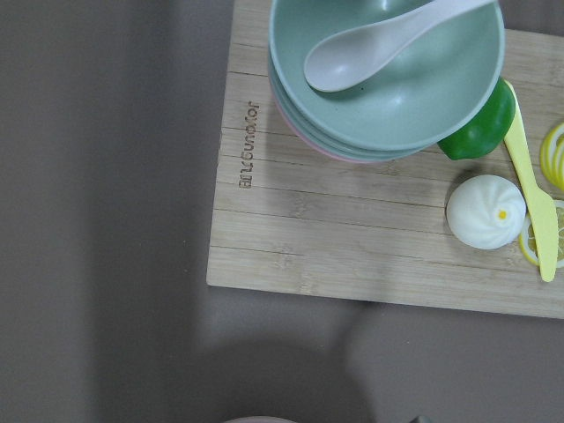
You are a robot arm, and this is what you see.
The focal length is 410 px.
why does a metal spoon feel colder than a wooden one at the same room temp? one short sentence Metal conducts heat away from your hand faster than wood does.
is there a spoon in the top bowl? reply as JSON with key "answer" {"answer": "yes"}
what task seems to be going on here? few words Handling kitchen items, exact task unclear
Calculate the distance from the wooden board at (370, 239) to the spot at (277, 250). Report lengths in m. 0.079 metres
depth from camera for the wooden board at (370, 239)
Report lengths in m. 0.340 metres
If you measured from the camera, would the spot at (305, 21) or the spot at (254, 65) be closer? The spot at (305, 21)
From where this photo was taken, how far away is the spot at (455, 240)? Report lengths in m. 0.343 metres
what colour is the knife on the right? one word Yellow
